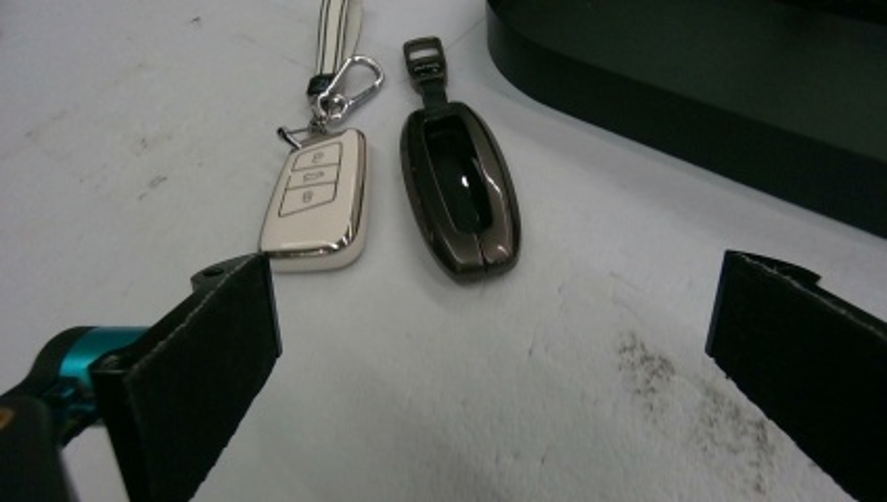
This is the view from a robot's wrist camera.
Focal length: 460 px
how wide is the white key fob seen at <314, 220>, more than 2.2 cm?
Yes
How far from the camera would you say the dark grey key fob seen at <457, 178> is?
Approx. 18.1 cm
